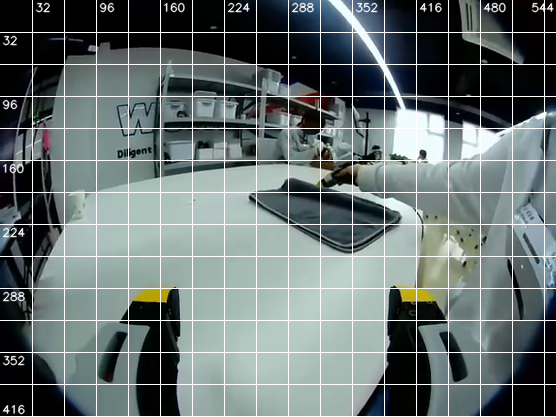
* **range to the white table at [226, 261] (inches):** 10.8
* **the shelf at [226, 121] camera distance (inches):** 83.3
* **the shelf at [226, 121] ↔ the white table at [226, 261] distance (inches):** 90.2
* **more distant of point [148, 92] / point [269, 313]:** point [148, 92]
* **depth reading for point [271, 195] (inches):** 22.4
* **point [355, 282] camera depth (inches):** 9.3
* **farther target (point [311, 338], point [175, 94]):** point [175, 94]
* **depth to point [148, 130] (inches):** 74.0
